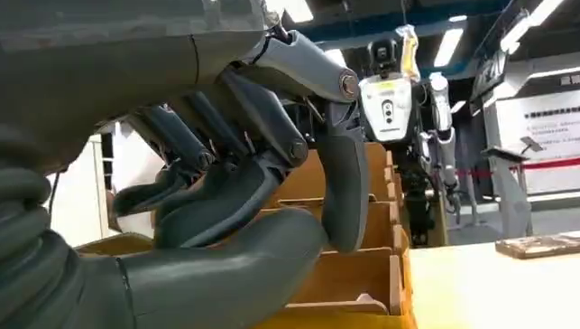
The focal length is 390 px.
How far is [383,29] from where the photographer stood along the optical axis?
11.471 ft

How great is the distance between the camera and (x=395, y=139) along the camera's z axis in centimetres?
183.1

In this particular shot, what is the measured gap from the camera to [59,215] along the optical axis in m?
0.629

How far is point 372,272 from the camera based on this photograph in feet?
0.579

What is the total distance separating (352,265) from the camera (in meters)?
0.179

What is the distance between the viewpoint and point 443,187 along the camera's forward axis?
1.888 m

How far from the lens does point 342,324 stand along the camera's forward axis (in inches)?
5.64
